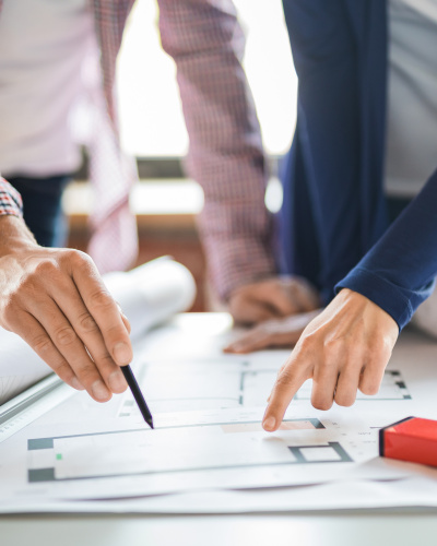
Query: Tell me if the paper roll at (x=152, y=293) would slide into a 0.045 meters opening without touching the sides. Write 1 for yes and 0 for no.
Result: 0
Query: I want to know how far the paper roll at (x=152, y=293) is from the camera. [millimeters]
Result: Seen from the camera, the paper roll at (x=152, y=293) lies at a depth of 1205 millimeters.
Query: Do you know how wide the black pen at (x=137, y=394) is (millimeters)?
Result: The breadth of the black pen at (x=137, y=394) is about 7 millimeters.
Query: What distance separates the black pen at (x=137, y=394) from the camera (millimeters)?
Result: From the lens, the black pen at (x=137, y=394) is about 784 millimeters away.
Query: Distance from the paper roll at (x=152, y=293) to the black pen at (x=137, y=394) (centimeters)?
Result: The segment joining the black pen at (x=137, y=394) and the paper roll at (x=152, y=293) has a length of 42.8 centimeters.
